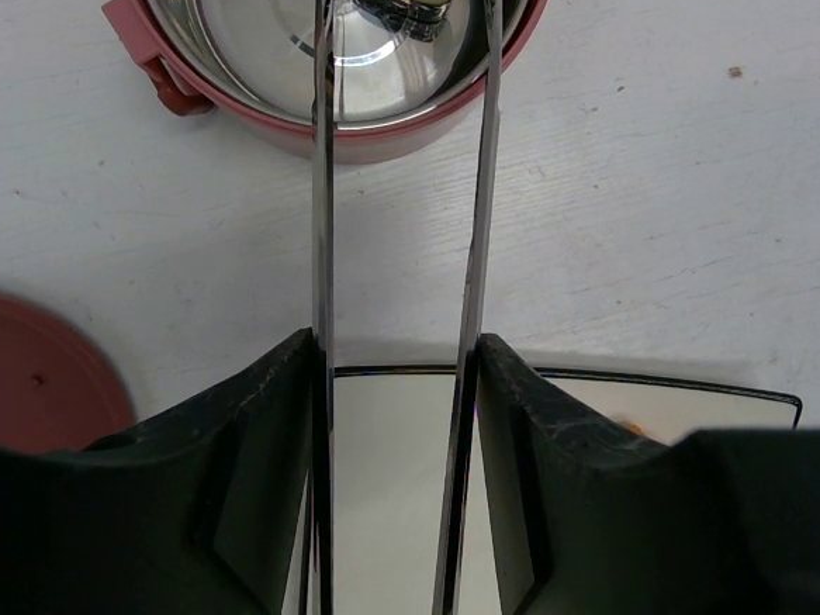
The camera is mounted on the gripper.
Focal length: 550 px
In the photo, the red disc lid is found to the left of the gripper.
